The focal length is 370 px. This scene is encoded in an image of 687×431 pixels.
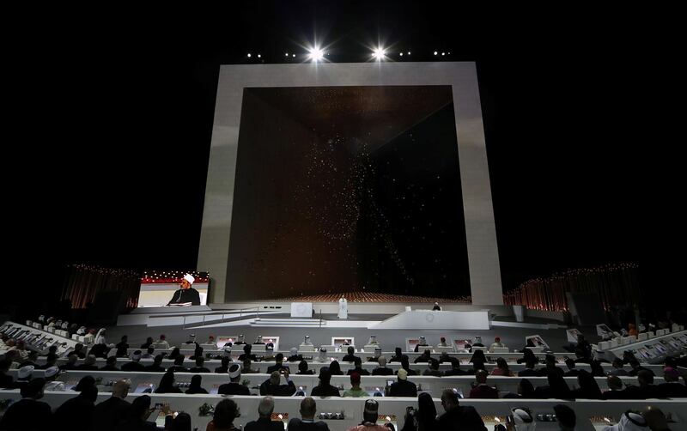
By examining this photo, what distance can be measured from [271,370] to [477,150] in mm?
17205

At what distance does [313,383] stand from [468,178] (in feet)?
53.5

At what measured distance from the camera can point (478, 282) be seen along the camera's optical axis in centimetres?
1739

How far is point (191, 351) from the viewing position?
7.72 meters

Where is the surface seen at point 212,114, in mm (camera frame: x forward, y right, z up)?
(21188, -7583, 5843)

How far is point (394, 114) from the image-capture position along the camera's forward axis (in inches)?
850

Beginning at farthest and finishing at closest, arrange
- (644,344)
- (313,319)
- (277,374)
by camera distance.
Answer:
(313,319) → (644,344) → (277,374)

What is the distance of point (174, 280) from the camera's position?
53.8ft

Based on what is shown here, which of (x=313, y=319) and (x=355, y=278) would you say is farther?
(x=355, y=278)

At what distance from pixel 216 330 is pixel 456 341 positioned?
22.6ft

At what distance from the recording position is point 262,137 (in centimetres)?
2070

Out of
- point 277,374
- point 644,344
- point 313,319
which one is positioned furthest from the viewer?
point 313,319

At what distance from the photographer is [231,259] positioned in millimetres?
17547

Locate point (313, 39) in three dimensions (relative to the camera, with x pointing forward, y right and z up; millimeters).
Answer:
(19219, -1556, 9224)

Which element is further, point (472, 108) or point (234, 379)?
point (472, 108)

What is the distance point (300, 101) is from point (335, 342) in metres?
15.1

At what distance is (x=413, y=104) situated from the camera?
69.1 ft

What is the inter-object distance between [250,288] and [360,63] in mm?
13445

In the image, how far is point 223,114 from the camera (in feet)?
63.4

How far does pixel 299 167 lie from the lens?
72.7ft

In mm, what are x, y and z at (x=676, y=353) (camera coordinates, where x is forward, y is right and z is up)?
(7160, 6511, -2697)

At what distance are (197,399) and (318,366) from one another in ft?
9.35

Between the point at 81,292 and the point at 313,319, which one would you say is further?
the point at 81,292
